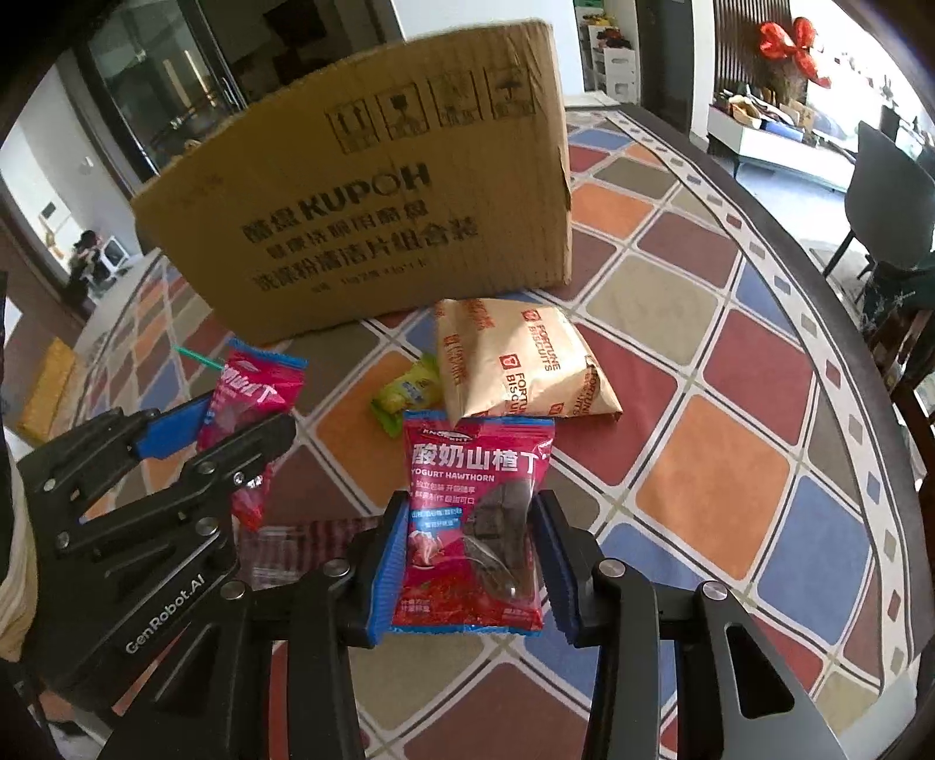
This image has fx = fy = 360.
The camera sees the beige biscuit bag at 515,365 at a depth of 12.8 cm.
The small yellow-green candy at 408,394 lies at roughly 16.8 cm from the camera.
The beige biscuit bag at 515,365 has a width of 6.0 cm.
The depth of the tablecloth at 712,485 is 13.1 cm.
